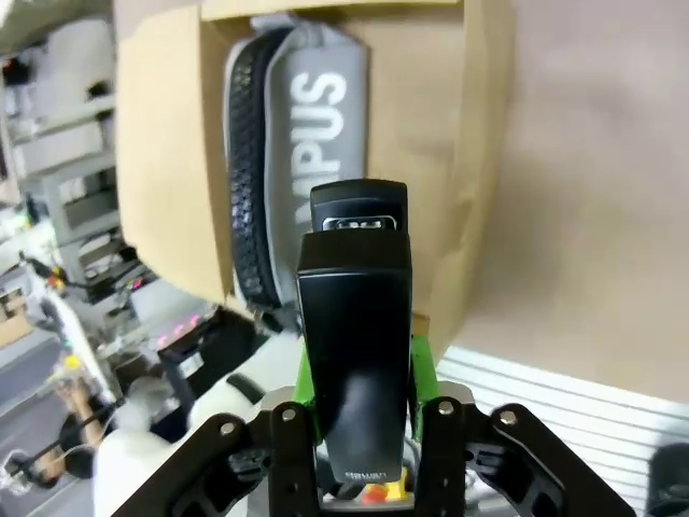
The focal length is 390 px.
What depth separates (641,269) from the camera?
20.6cm

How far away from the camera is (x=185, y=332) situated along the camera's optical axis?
2.091 m

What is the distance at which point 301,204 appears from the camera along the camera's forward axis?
0.268 meters

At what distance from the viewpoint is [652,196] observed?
18.5cm

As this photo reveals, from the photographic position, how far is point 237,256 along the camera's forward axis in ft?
0.792

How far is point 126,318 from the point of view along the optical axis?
76.11 inches

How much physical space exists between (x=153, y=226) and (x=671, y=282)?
0.441 m

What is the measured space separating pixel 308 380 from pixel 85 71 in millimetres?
2916

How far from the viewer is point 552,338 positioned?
264 mm

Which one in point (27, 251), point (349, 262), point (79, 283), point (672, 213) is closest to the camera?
point (349, 262)

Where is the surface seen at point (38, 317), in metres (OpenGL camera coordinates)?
(-2.128, -0.354, -2.122)

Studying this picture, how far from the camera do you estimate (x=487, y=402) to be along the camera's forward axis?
0.501 m

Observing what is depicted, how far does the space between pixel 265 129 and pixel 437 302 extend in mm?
139

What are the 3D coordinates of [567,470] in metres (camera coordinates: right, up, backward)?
(0.057, -0.052, -0.079)

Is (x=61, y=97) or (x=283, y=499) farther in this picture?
(x=61, y=97)

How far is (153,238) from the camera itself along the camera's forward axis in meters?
0.365

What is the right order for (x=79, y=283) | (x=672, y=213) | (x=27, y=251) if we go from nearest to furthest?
(x=672, y=213) → (x=27, y=251) → (x=79, y=283)

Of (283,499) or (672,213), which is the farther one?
(672,213)

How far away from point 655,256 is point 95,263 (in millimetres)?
2449

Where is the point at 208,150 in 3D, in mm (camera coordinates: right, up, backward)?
(-99, 85, -267)

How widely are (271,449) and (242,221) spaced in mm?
159

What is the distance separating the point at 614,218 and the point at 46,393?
14.493ft

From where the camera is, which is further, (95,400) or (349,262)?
(95,400)
